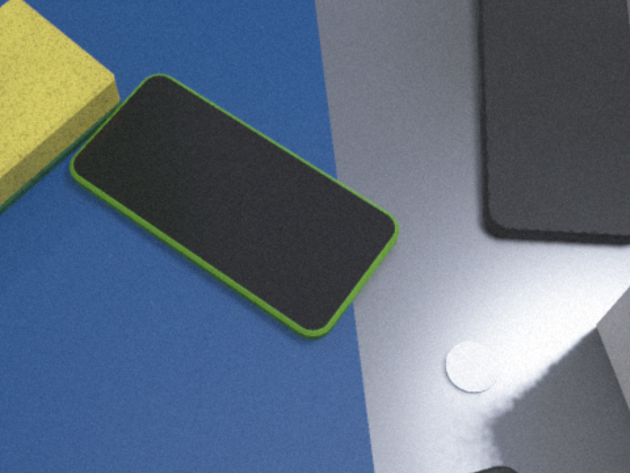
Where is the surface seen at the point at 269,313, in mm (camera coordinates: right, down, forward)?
(-20, 34, 423)

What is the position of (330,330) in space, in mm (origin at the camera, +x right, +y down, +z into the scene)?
(7, 41, 422)

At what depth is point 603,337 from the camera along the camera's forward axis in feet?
1.402

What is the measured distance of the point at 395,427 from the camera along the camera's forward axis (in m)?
0.409

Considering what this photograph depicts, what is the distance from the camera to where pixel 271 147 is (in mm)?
456

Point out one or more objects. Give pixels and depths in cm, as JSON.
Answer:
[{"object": "phone", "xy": [559, 107], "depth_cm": 47.1}, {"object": "coin", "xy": [471, 367], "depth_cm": 42.0}]

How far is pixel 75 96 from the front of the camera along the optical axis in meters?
0.440

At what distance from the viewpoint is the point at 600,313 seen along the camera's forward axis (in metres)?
0.435

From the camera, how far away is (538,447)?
408 millimetres

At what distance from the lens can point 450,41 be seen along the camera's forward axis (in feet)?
1.627

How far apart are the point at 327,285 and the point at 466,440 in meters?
0.089

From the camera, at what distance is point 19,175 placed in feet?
1.423
